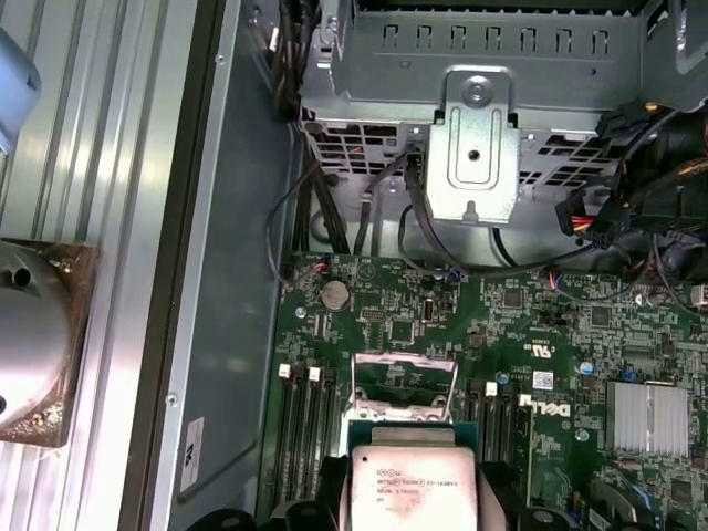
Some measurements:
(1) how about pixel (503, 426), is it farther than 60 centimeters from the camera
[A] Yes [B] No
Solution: B
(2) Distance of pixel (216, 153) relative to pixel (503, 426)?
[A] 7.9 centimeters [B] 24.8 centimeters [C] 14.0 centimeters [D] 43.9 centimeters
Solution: B
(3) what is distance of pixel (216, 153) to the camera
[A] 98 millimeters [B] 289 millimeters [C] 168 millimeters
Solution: C
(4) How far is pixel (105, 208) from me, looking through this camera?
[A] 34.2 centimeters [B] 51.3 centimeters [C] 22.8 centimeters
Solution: A
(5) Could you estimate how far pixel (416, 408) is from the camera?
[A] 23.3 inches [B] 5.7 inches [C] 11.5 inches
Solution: C
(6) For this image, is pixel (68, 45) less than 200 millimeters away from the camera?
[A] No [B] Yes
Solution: A
